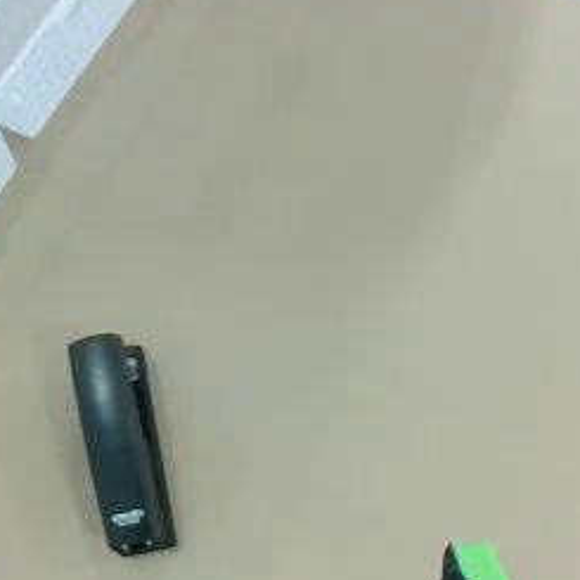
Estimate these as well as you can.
Operator: I need the length of the stapler at pixel (119, 443). Round it. Spell it out.
Robot: Twelve centimetres.
Operator: Give me the width of the stapler at pixel (119, 443), please. Round it. Spell it out.
Robot: Four centimetres.
Operator: Camera-to-stapler at pixel (119, 443) range? Round it. Spell it out.
Robot: Forty-four centimetres.
